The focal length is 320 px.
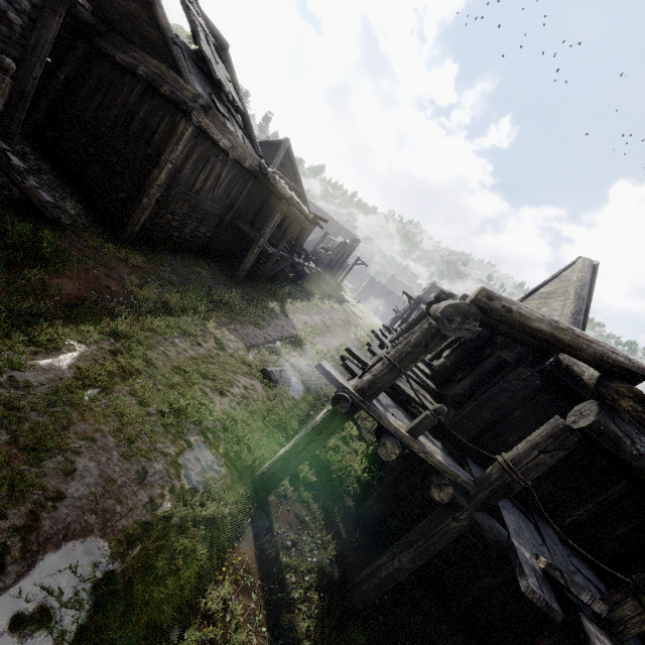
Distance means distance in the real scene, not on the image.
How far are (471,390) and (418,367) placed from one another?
272 cm

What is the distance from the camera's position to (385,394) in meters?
7.12

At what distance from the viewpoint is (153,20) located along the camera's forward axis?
420 inches

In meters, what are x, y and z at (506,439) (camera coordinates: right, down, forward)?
(3.87, 2.47, 6.78)

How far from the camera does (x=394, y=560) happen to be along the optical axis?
5.12m

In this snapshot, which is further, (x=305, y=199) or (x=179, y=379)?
(x=305, y=199)

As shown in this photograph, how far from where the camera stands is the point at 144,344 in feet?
23.6

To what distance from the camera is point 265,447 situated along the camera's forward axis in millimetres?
7098

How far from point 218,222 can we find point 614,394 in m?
15.4

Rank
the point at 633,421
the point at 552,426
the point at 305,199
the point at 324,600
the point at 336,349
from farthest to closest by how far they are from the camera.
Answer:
the point at 305,199
the point at 336,349
the point at 633,421
the point at 324,600
the point at 552,426

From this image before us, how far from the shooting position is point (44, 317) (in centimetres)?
610

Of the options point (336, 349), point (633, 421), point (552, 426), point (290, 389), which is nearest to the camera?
point (552, 426)

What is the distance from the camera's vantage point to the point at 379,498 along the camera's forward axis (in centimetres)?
737

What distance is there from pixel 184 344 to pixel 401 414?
221 inches

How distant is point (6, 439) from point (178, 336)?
15.2 ft

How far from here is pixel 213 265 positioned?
1569cm

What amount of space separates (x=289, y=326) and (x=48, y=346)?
10422mm

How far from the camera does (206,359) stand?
27.6 feet

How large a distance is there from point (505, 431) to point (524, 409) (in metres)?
0.61

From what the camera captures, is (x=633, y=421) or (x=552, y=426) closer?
(x=552, y=426)

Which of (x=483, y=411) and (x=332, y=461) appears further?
(x=332, y=461)

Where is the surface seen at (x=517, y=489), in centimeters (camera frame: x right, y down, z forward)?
(286, 245, 473)

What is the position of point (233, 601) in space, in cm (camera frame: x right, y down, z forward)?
(-121, 379, 438)
